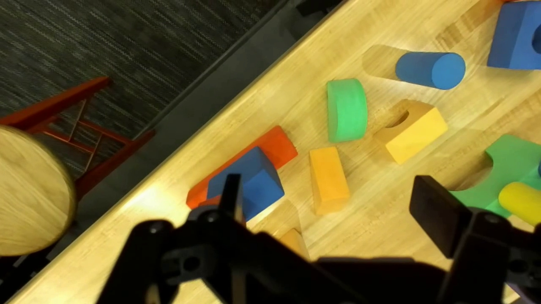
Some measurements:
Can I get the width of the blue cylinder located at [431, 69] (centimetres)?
roughly 3.9 centimetres

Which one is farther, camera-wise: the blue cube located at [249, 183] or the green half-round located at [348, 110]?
Farther: the green half-round

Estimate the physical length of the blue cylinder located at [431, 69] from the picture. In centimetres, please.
Around 8.2 centimetres, longest side.

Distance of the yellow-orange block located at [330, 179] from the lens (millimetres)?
I'd estimate 397 millimetres.

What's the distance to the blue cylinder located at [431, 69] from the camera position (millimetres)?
Approximately 321 millimetres.

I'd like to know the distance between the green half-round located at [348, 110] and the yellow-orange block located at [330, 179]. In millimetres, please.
Approximately 92 millimetres.

